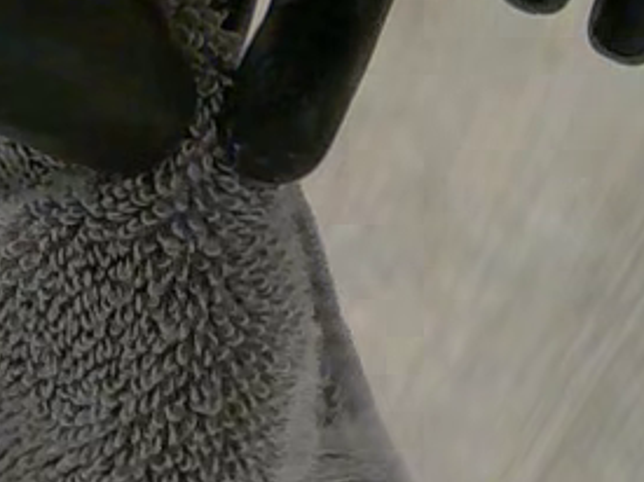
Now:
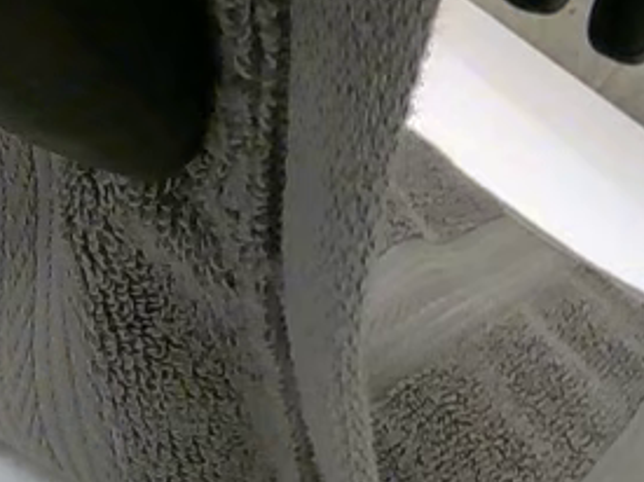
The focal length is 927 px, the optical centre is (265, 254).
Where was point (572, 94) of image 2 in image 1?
out of view
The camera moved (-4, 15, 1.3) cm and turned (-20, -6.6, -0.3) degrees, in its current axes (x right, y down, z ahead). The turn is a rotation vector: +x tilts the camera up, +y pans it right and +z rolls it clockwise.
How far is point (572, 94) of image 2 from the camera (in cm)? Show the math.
In image 1: out of view, so can't triangulate
Depth ≈ 65.9 cm
